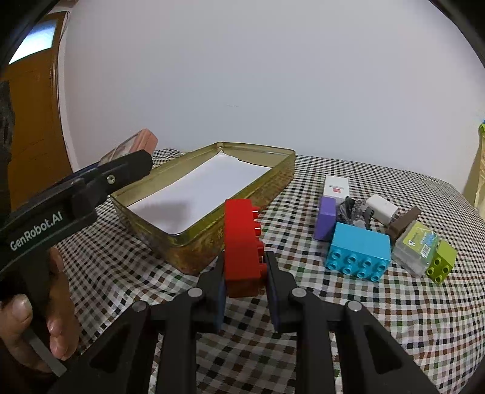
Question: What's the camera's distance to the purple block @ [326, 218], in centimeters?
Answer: 16.1 centimeters.

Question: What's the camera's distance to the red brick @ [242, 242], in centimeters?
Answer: 10.6 centimeters.

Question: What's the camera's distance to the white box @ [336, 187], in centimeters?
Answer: 22.1 centimeters.

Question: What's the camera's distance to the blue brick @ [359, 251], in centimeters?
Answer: 12.4 centimeters.

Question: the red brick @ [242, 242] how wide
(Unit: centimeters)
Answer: 2.3 centimeters.

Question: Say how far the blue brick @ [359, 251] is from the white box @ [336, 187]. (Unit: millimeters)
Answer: 119 millimeters.

